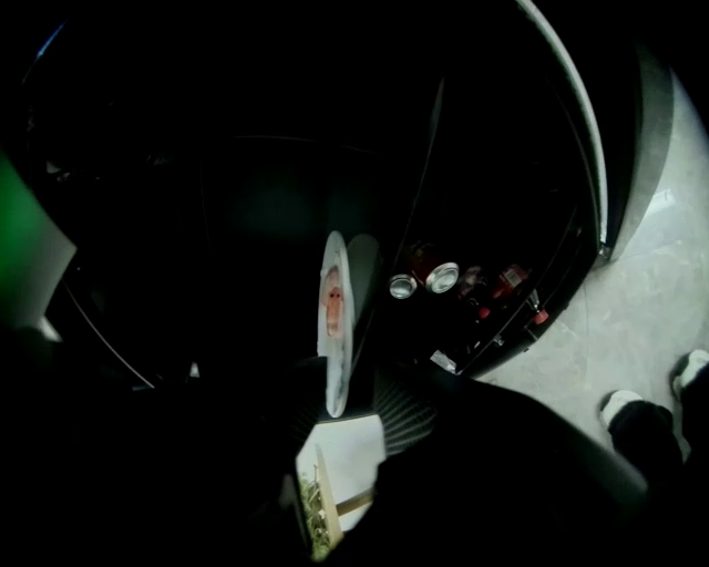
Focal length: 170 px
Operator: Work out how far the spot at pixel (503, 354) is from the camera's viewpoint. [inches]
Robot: 11.7
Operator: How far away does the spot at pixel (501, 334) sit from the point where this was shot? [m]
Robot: 0.335
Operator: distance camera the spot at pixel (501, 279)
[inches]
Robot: 11.5
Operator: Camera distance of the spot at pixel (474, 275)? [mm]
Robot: 259
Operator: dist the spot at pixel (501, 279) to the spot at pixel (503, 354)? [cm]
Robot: 18.1
